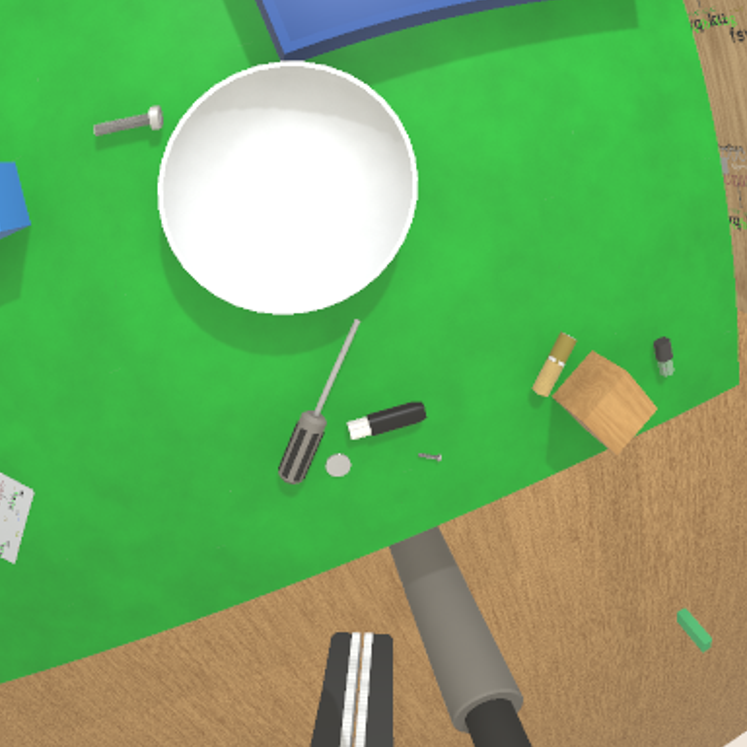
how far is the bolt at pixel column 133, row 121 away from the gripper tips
Approximately 31.2cm.
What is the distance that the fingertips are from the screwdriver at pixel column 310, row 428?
Approximately 25.0cm.
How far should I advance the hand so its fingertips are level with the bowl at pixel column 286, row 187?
Approximately 25.3cm.
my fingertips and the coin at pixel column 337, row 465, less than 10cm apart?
No.
